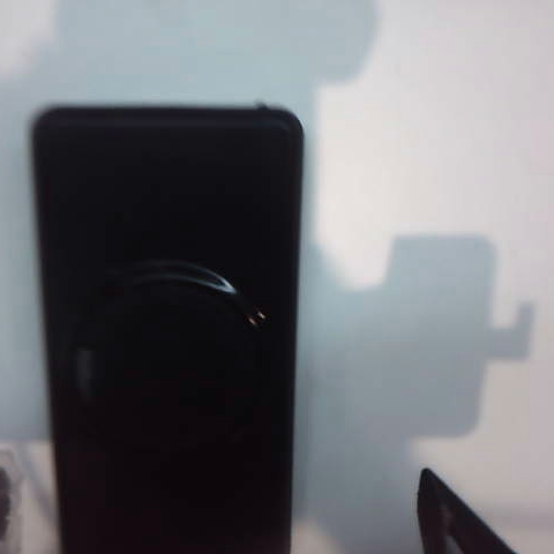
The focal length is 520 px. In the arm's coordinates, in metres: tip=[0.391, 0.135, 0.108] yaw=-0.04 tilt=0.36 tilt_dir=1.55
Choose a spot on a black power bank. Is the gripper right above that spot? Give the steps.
Black power bank: pixel (169, 204)
Where the gripper would land: (230, 379)
Error right in the image ≈ -0.017 m
Error up in the image ≈ 0.046 m
Image right, in the arm's axes = (cos(yaw), sin(yaw)) = (cos(-0.04), sin(-0.04)) = (0.999, -0.040)
Image up, in the arm's axes = (-sin(yaw), cos(yaw)) = (0.040, 0.999)
Move = error right × image right + error up × image up = -0.017 × (0.999, -0.040) + 0.046 × (0.040, 0.999) = (-0.015, 0.047) m
Goal = tip + move = (0.391, 0.135) + (-0.015, 0.047) = (0.376, 0.182) m
Length of the move = √((-0.015)² + 0.047²) = 0.049 m
Lined up (within 0.02 m)? 0.049 ≥ 0.02, so no
